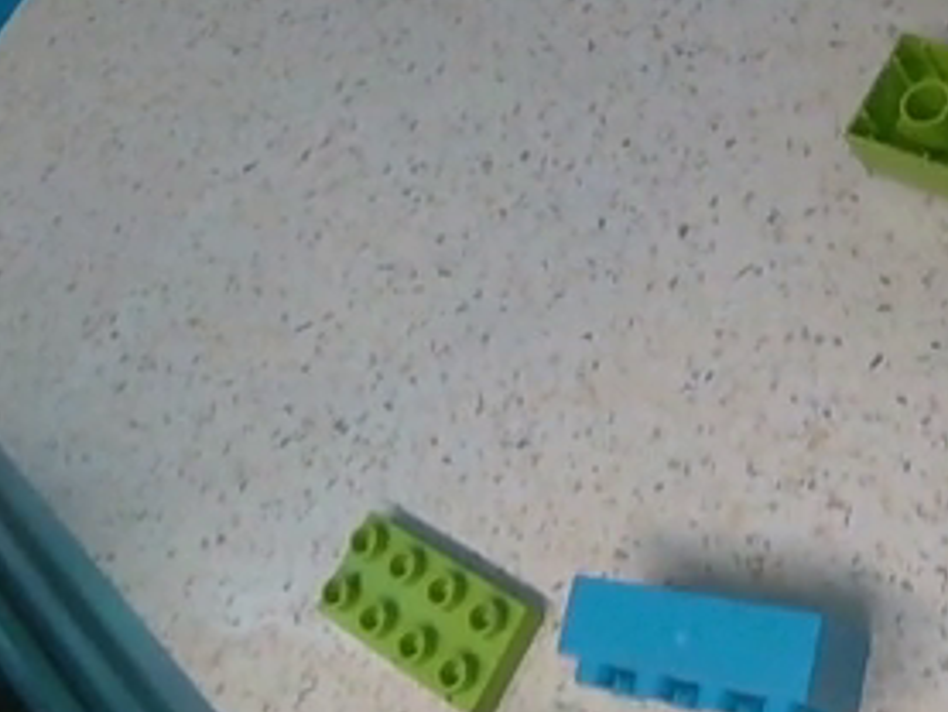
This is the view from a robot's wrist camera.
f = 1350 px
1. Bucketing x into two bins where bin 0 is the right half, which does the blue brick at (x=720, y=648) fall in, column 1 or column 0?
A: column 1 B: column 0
B
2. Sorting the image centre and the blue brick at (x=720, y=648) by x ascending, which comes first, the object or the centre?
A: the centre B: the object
A
